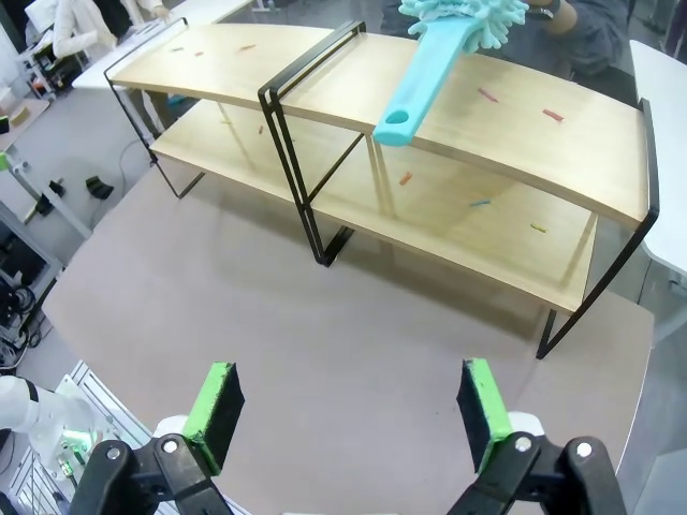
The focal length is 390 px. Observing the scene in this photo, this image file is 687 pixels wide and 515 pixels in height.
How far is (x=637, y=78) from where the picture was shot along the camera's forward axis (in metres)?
0.90

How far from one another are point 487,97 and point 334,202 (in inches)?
10.46

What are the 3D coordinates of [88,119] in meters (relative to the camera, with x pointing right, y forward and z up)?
(-2.407, 2.927, 1.378)

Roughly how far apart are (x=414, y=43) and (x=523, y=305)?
439 millimetres

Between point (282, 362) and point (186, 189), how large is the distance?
49.8 centimetres

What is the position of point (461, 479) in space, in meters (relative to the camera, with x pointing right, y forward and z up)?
(0.166, 0.476, -0.302)

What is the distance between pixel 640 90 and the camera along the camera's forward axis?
86.2cm

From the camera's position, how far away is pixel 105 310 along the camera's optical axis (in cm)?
71.2

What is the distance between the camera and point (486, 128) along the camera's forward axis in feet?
1.14

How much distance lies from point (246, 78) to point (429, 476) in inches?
23.56

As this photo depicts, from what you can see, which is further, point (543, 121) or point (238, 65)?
point (238, 65)

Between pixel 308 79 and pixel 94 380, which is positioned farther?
pixel 94 380

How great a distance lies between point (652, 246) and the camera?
0.59m

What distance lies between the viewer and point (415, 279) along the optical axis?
2.138 ft

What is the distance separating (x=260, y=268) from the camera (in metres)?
0.71

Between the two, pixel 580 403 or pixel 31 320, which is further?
pixel 31 320

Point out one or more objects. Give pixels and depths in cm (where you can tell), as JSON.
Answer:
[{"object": "shelves", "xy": [473, 119], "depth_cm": 35.4}, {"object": "duster", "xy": [429, 64]}]

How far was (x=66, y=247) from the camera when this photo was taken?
208.2 centimetres
